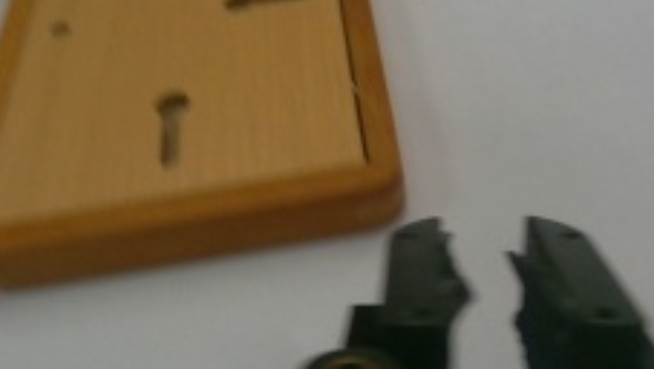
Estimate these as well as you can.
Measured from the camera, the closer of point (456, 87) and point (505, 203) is point (505, 203).
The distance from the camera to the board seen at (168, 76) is 19.8 cm.
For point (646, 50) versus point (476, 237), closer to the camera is point (476, 237).
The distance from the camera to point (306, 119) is 17.9 cm.
